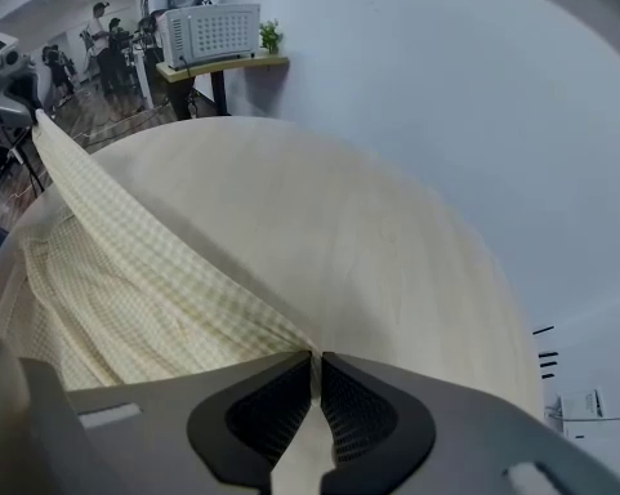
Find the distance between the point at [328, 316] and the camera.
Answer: Looks like 177 millimetres.
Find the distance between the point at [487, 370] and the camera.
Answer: Looks like 162 millimetres.
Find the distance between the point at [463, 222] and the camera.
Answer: Looks like 301 millimetres.
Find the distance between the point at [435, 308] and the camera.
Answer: Looks like 198 millimetres.
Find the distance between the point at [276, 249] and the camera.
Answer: Looks like 208 millimetres.
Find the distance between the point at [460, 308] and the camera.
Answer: Looks like 203 millimetres.
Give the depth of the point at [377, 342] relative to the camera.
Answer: Looks like 170 millimetres.
